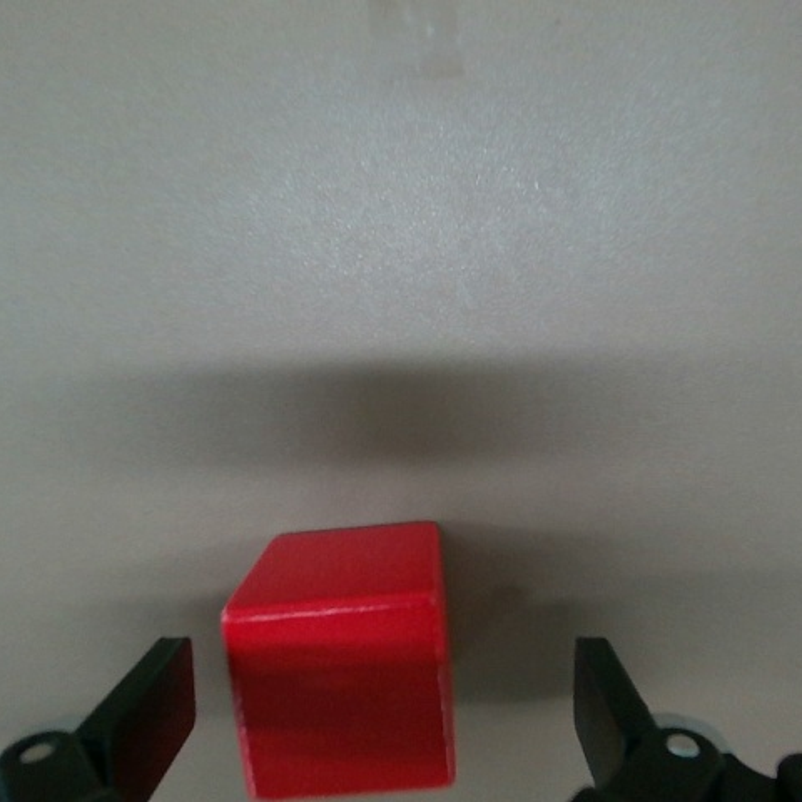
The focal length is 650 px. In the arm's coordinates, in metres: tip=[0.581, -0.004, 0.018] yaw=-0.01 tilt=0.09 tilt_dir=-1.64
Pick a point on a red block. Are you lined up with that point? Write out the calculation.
Red block: at (333, 627)
Going straight down, the gripper lands at: (385, 653)
Gap right in the picture ≈ -0.009 m
Gap up in the picture ≈ 0.017 m
Picture right, in the arm's axes = (cos(yaw), sin(yaw)) = (cos(-0.01), sin(-0.01)) = (1.000, -0.010)
Picture up, in the arm's axes = (-sin(yaw), cos(yaw)) = (0.010, 1.000)
Move = gap right × picture right + gap up × picture up = -0.009 × (1.000, -0.010) + 0.017 × (0.010, 1.000) = (-0.009, 0.017) m
New position = tip + move = (0.581, -0.004) + (-0.009, 0.017) = (0.572, 0.013) m
Distance to move = √((-0.009)² + 0.017²) = 0.019 m
Lined up (within 0.02 m)? 0.019 < 0.02, so yes
